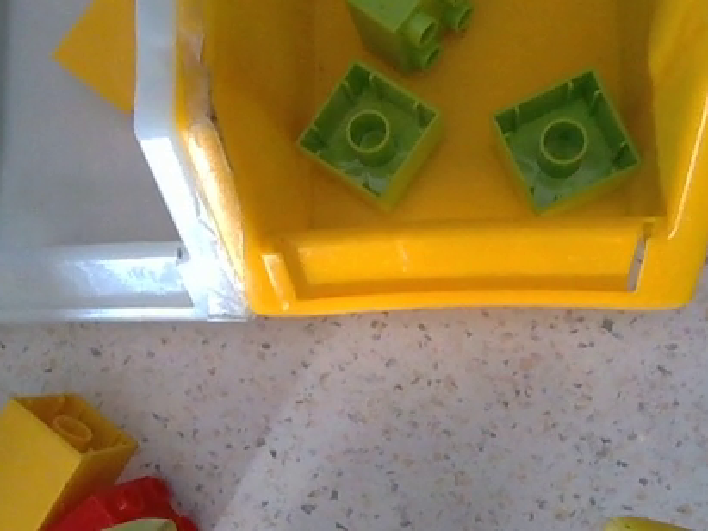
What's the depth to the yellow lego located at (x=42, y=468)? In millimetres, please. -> 203 millimetres
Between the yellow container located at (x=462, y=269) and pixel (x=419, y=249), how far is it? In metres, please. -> 0.013 metres
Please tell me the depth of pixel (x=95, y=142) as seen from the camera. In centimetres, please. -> 24.8 centimetres
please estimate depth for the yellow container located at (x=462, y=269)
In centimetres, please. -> 17.8 centimetres
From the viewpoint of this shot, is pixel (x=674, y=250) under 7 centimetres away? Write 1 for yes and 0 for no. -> 0
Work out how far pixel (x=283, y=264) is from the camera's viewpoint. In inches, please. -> 7.0 inches
